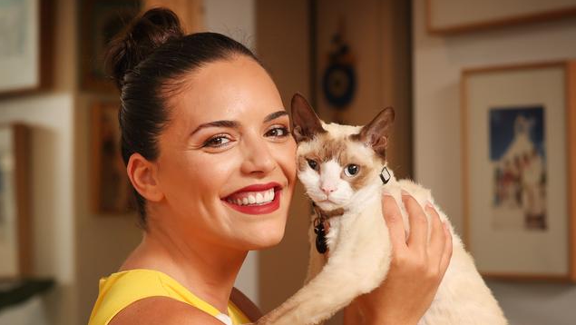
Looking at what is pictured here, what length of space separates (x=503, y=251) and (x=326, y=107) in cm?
91

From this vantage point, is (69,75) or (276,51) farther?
(69,75)

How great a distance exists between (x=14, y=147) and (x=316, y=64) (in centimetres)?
173

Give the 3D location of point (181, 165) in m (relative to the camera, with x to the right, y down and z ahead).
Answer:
(-0.17, 0.00, 1.05)

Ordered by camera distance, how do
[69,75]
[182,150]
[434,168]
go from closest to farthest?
[182,150] → [434,168] → [69,75]

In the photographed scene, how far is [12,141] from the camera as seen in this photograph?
338cm

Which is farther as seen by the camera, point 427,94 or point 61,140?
point 61,140

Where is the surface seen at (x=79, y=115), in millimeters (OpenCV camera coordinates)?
(-1030, -231, 3285)

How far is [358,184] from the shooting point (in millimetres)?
1093

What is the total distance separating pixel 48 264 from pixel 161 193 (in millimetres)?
2543

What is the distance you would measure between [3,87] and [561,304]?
9.11ft

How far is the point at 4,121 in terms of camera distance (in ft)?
11.7

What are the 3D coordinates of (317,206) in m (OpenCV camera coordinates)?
(0.05, 0.08, 1.14)

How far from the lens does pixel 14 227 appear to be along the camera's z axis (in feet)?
11.2

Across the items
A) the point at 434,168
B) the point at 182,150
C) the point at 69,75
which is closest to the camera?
the point at 182,150

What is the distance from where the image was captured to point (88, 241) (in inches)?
132

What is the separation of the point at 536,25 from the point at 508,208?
0.53 meters

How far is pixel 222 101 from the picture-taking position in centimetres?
103

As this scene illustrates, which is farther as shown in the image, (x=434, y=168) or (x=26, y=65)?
(x=26, y=65)

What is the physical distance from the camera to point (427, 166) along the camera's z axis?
2094 millimetres

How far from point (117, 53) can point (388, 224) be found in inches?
22.8

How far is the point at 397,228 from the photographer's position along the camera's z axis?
3.50 ft

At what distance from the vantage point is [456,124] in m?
2.05
